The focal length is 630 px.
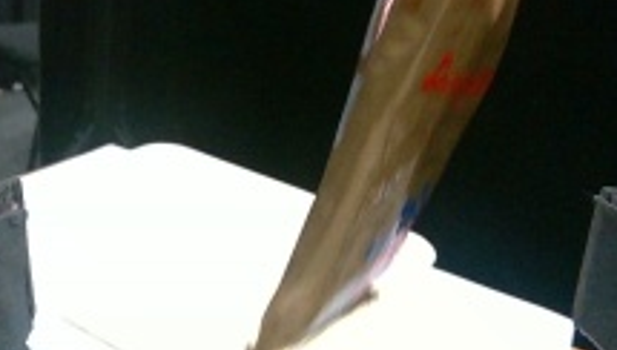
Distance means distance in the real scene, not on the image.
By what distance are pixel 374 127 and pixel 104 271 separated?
10.21 inches

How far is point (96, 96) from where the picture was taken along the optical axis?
1.47 metres

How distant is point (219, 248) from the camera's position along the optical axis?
433 mm

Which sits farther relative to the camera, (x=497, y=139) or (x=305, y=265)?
(x=497, y=139)

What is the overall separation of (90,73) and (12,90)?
1.41 meters

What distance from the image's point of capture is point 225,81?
1235 millimetres

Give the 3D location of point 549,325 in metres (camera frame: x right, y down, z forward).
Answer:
(0.195, 0.124, 0.527)

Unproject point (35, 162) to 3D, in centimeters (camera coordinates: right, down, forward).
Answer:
(-74.5, -3.5, 163.6)

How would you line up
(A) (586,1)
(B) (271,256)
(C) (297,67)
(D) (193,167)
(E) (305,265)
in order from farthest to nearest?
(C) (297,67), (A) (586,1), (D) (193,167), (B) (271,256), (E) (305,265)

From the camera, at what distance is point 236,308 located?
382 millimetres

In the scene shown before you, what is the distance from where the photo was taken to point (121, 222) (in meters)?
0.44

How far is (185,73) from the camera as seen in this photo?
130.0cm

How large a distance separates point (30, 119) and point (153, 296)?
2.24 metres

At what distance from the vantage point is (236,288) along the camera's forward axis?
0.40 m

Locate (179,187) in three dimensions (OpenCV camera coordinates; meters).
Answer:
(-0.104, 0.010, 0.492)

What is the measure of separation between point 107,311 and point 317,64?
789mm

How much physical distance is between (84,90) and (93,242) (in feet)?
4.00

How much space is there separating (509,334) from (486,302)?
4.1cm

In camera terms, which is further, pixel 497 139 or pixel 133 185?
pixel 497 139

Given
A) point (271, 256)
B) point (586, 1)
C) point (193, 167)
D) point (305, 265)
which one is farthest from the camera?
point (586, 1)

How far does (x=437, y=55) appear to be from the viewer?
195 millimetres

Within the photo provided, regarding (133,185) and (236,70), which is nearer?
(133,185)

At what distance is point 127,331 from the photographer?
14.74 inches
